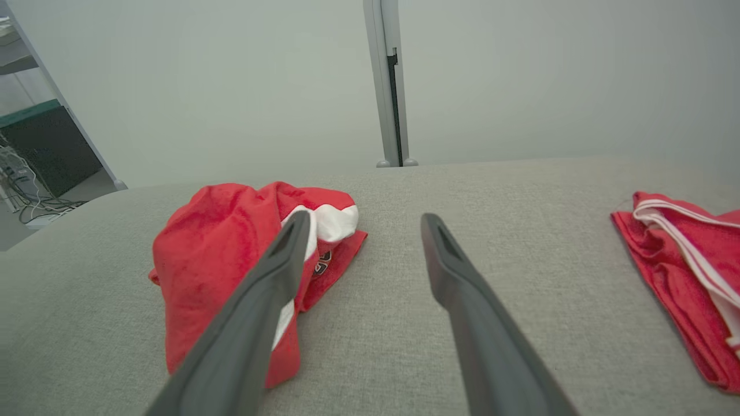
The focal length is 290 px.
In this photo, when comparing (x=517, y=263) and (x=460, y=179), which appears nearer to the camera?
(x=517, y=263)

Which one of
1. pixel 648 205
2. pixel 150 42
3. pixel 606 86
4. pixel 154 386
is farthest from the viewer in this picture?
pixel 150 42

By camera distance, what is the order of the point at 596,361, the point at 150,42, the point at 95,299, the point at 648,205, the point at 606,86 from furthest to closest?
the point at 150,42, the point at 606,86, the point at 95,299, the point at 648,205, the point at 596,361

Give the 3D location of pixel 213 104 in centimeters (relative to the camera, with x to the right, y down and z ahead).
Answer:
(-41.0, -26.6, 74.2)

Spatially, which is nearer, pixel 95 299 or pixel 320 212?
pixel 320 212

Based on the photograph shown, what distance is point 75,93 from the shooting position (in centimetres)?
80.6

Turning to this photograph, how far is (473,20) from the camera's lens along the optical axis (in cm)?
52.8

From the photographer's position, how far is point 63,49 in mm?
729

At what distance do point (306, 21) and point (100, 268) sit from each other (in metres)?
0.567

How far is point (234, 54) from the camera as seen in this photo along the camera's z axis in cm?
65.5

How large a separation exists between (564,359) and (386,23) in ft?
2.019

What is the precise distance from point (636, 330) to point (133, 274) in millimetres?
447

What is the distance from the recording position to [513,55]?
547 millimetres

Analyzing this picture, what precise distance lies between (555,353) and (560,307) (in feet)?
0.123

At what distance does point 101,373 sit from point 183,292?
4.78 inches

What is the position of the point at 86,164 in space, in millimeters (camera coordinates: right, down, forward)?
(-1858, -263, 1790)

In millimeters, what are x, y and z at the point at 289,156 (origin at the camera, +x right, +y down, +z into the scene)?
(-218, -136, 786)

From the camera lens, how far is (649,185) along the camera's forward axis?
0.301m

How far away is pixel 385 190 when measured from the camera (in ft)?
1.205

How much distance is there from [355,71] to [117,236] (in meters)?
0.529

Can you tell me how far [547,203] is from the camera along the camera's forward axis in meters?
0.297

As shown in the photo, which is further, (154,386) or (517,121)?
(517,121)

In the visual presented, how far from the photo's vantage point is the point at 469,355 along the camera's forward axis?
2.58 inches
